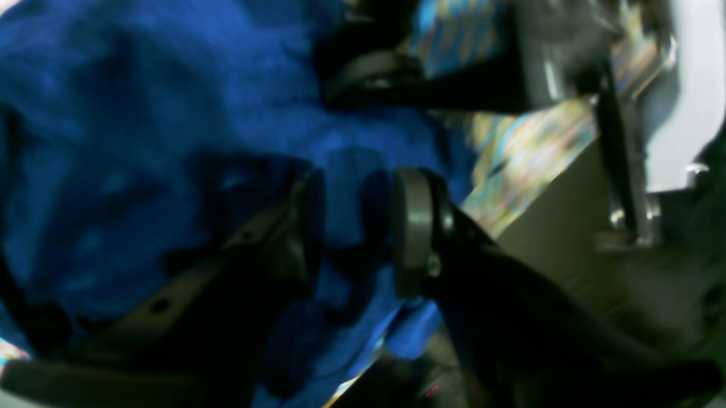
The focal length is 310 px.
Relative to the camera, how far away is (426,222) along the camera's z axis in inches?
3.58

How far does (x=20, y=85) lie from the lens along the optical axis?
0.11 m

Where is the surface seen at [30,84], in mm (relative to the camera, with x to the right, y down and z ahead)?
(-120, -44, 107)

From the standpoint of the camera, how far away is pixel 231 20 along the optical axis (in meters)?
0.13

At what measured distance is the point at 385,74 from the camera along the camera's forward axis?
0.453ft

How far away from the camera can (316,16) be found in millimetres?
142

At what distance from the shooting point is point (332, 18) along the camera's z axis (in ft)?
0.47

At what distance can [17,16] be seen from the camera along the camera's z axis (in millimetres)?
111

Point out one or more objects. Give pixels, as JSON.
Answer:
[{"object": "shirt", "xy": [171, 113]}]

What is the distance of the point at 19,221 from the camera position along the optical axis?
0.11 metres
